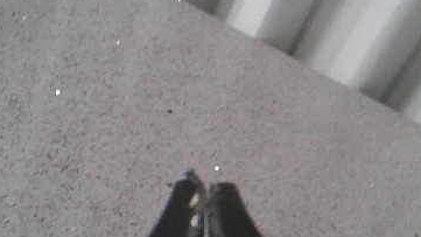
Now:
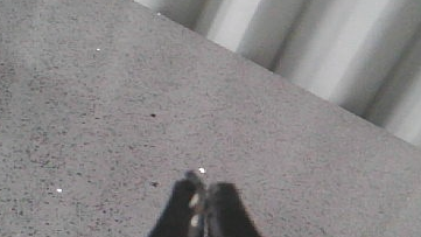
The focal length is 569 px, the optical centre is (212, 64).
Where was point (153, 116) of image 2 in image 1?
[170, 112]
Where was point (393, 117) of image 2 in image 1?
[412, 102]
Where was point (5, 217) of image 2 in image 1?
[27, 225]
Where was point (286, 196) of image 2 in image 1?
[298, 191]
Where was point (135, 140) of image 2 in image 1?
[152, 139]
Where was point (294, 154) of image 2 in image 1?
[309, 146]
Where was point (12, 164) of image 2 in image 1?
[34, 169]
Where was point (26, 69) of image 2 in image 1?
[47, 68]
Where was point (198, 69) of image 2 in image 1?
[217, 58]
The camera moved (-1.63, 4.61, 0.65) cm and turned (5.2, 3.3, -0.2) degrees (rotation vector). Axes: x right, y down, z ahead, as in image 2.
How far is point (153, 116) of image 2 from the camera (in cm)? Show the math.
In image 1: (170, 112)
Lens distortion: small
With the camera's turn undone = (170, 112) rotated by (-5.2, -3.3, 0.2) degrees = (136, 165)
Disparity in y = 165 - 116 = 49 px
Pixels from centre = 165 - 64 = 101 px
Depth = (focal length * move down - pixels from centre * move ahead) / disparity = (569 * 4.61 - 101 * 0.65) / 49 = (2623.09 - 65.65) / 49 = 2557.44 / 49 = 52.2 cm
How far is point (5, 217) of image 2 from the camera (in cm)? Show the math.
In image 1: (27, 225)
Lens distortion: small
With the camera's turn undone = (27, 225) rotated by (-5.2, -3.3, 0.2) degrees = (-17, 286)
Disparity in y = 286 - 217 = 69 px
Pixels from centre = 286 - 64 = 222 px
Depth = (focal length * move down - pixels from centre * move ahead) / disparity = (569 * 4.61 - 222 * 0.65) / 69 = (2623.09 - 144.3) / 69 = 2478.79 / 69 = 35.9 cm
